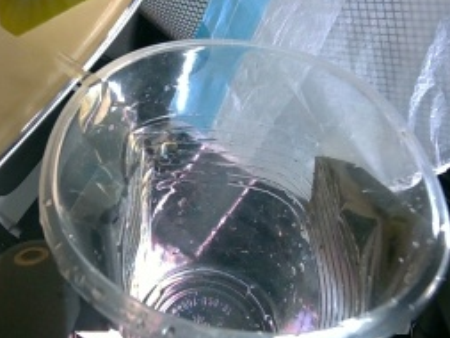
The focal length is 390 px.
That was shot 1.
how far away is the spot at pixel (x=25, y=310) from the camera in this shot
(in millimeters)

Around 58 millimetres

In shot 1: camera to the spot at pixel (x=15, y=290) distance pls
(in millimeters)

Around 61 millimetres

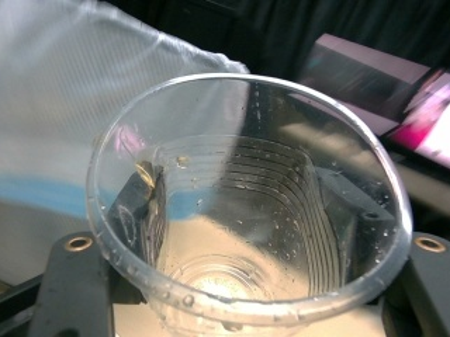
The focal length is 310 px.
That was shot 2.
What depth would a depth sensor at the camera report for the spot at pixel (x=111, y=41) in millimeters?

Around 186 millimetres

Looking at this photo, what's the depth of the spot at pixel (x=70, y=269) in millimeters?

Around 62 millimetres

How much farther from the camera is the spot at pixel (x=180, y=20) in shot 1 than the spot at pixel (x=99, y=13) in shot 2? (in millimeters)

66 millimetres

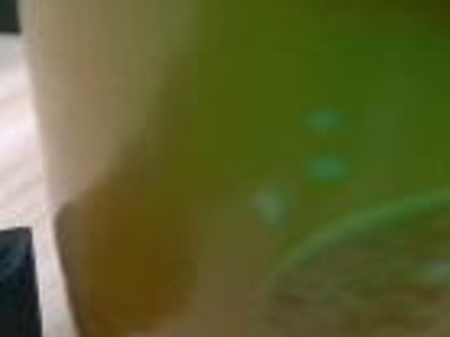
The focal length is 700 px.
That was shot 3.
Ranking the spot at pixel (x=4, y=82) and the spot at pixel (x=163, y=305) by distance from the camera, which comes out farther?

The spot at pixel (x=4, y=82)

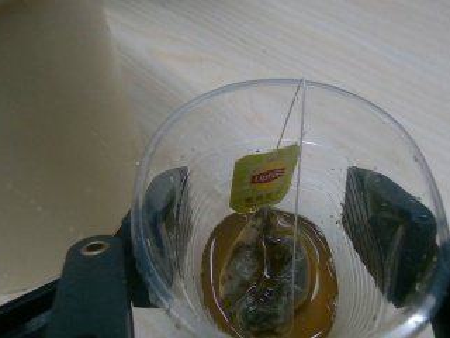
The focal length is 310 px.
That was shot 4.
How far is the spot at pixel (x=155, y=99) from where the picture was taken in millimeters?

Around 216 millimetres

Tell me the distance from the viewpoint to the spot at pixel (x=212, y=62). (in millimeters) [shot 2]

Around 221 millimetres

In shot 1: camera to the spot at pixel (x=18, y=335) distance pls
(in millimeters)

Around 53 millimetres

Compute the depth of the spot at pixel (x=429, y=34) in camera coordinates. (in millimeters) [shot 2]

Around 2138 millimetres

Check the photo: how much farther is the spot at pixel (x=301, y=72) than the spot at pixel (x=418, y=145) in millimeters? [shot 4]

Around 31 millimetres

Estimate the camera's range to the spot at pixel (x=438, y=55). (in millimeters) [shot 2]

Around 2180 millimetres

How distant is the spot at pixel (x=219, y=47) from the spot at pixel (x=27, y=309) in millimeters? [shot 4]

Around 225 millimetres

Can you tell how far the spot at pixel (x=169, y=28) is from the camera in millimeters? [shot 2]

Around 1838 millimetres

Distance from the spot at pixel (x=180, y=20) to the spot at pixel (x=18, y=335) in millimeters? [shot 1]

Around 226 millimetres

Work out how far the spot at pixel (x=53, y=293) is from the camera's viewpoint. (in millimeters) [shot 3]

Around 159 millimetres

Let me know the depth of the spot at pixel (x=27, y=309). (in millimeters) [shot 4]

Around 63 millimetres

